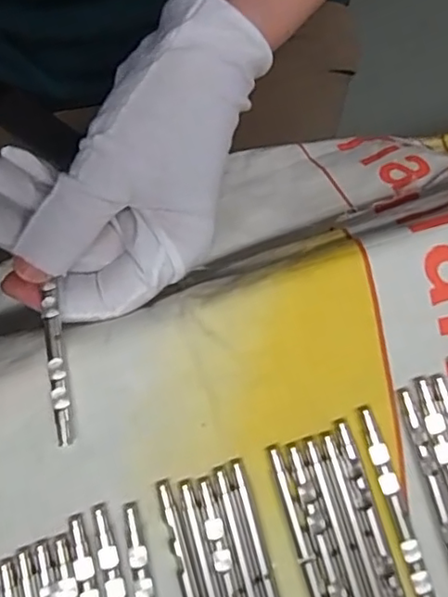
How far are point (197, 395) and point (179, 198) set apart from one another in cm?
6.8

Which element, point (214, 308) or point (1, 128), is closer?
point (214, 308)

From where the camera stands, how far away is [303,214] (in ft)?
0.98

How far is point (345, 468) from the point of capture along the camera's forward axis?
0.21m

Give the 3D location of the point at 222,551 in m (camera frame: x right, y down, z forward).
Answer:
(0.000, 0.078, 0.207)

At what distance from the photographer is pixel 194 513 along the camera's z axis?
207 mm

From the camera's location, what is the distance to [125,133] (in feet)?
0.63

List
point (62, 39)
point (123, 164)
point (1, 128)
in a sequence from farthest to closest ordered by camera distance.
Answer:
1. point (1, 128)
2. point (62, 39)
3. point (123, 164)

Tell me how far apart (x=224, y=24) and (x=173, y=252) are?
84 millimetres

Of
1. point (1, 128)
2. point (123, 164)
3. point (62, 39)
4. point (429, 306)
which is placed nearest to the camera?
point (123, 164)

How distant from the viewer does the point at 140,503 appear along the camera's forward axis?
8.28 inches

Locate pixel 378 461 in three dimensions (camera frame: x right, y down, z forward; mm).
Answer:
(52, 52, 209)

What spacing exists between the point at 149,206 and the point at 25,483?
0.327 ft

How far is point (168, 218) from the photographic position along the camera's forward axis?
0.21 meters

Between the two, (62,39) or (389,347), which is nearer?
(389,347)

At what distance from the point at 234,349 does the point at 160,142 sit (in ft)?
0.25

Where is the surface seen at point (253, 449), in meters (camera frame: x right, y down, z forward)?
(0.010, 0.049, 0.210)

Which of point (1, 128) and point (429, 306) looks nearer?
point (429, 306)

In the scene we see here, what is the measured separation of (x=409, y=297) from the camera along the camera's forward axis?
0.21 metres

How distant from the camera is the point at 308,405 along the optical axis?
0.21 meters

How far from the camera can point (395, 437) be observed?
0.21 m

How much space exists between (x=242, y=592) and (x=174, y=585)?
0.87 inches
